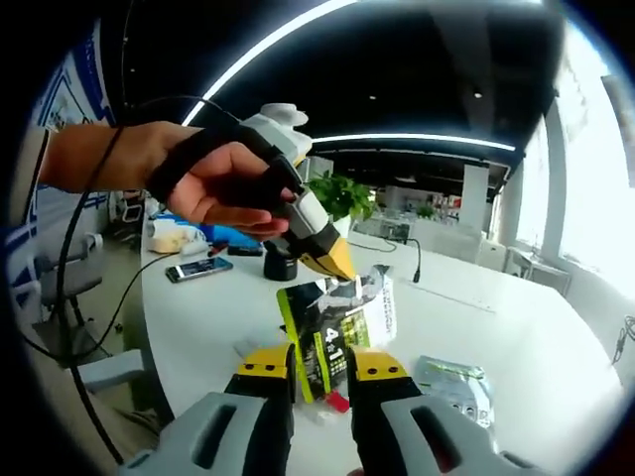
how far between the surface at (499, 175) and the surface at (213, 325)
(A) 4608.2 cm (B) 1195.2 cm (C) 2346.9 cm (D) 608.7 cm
D
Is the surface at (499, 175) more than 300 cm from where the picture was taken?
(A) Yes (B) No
A
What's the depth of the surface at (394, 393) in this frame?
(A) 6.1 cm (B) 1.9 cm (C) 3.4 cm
A
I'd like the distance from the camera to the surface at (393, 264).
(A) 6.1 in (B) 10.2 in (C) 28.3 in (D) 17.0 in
C
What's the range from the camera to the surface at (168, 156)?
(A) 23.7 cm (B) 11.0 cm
B
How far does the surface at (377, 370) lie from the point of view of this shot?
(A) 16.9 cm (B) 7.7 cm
B
